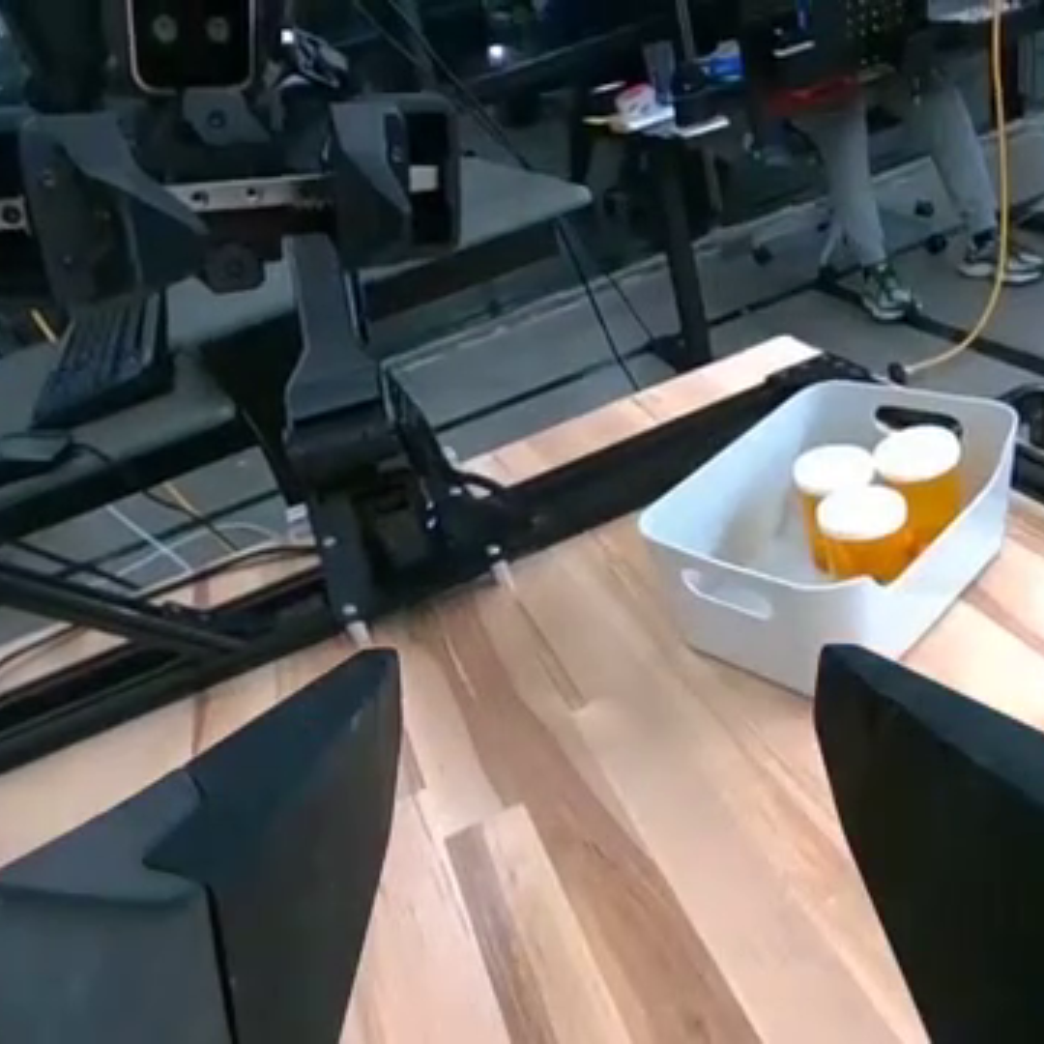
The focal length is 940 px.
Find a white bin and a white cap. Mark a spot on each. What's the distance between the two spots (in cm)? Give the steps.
White bin: pixel (761, 610), depth ≈ 47.1 cm
White cap: pixel (914, 453), depth ≈ 52.8 cm
Offset in the image plane ≈ 13.0 cm
Depth offset = 52.8 - 47.1 = 5.7 cm
Straight-line distance = √(offset in the image plane² + depth offset²) = √(13.0² + 5.7²) = 14.2 cm
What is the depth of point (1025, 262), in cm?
295.3
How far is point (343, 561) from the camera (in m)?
0.66
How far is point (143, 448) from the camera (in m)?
0.93
